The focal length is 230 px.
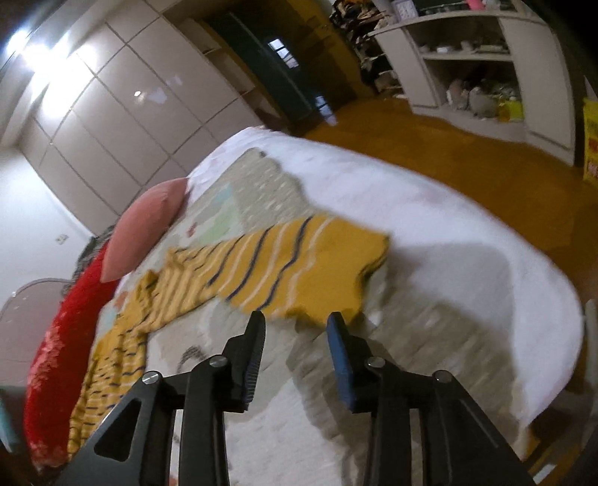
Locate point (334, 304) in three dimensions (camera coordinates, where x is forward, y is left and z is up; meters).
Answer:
(0.140, -0.025, -0.030)

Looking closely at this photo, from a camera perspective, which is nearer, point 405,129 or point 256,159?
point 256,159

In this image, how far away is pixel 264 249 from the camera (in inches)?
8.32

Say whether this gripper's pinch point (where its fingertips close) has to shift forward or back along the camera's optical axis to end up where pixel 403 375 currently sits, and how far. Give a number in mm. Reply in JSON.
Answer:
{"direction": "back", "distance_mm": 61}

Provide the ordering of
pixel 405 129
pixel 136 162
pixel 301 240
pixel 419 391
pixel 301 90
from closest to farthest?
1. pixel 419 391
2. pixel 301 240
3. pixel 405 129
4. pixel 136 162
5. pixel 301 90

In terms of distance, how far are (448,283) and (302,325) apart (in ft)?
0.335

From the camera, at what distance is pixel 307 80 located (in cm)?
241.9

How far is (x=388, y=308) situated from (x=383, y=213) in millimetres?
88

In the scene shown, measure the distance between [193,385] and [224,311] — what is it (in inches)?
6.35

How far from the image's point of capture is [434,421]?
0.048 m

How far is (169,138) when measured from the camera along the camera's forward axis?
1.684 meters

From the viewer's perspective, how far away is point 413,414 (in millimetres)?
83

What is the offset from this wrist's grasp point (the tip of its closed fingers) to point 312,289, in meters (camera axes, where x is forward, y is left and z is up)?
(0.027, -0.011, 0.014)

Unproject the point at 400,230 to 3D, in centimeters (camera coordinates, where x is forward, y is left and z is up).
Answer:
(16.0, -8.1, 2.0)

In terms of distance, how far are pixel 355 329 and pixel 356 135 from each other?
1749 millimetres

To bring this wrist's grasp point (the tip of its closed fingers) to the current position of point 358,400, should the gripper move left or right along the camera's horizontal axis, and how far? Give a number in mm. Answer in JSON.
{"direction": "right", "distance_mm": 20}

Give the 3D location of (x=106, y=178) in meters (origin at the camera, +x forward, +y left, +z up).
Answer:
(1.611, 1.876, 0.775)

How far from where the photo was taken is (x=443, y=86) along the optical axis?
2.844ft

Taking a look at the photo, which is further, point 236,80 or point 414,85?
point 236,80

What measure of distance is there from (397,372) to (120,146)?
97.56 inches

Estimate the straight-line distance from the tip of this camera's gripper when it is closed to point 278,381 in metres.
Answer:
0.051

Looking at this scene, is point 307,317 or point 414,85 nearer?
point 307,317

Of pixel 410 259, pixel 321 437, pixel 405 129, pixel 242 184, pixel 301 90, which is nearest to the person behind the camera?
pixel 321 437

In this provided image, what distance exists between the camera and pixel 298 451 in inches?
3.92

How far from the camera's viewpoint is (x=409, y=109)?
1.343 m

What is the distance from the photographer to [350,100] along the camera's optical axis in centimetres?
222.5

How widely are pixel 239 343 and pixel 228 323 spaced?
0.119 metres
